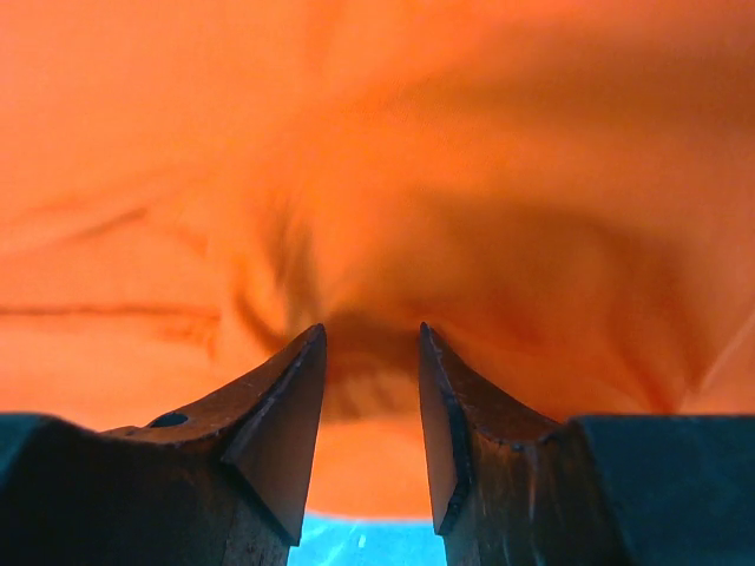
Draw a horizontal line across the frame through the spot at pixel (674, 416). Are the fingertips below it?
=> no
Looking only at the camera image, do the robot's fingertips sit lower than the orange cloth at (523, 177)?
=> yes
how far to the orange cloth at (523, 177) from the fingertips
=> 0.067 m
